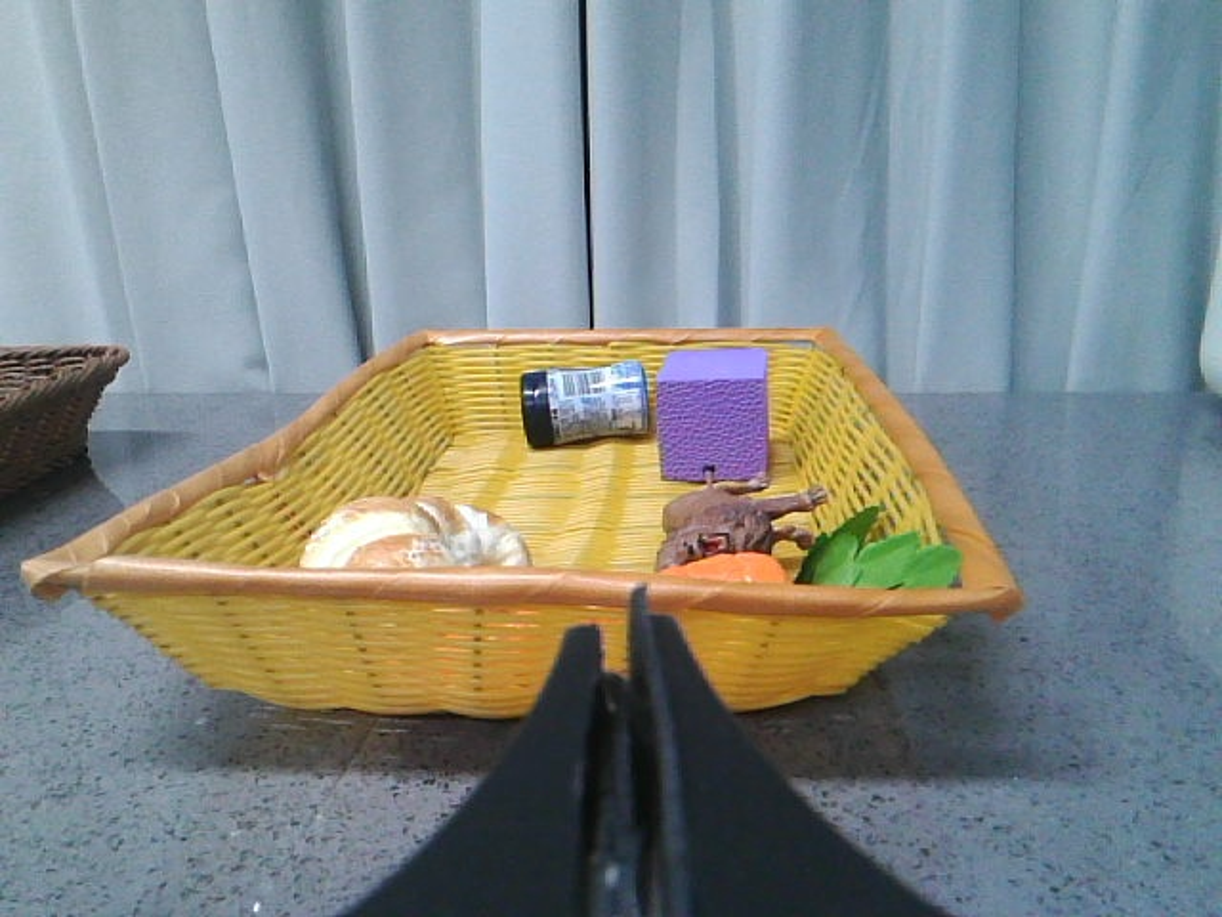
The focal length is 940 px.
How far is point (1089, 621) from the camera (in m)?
0.38
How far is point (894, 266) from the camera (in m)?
0.75
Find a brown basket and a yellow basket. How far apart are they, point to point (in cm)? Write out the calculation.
Brown basket: pixel (52, 386), depth ≈ 55.0 cm
Yellow basket: pixel (197, 564), depth ≈ 27.1 cm
Gap in the image plane ≈ 21.4 cm
Depth gap = 55.0 - 27.1 = 27.9 cm
Distance = √(gap in the image plane² + depth gap²) = √(21.4² + 27.9²) = 35.2 cm
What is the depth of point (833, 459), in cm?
47.8
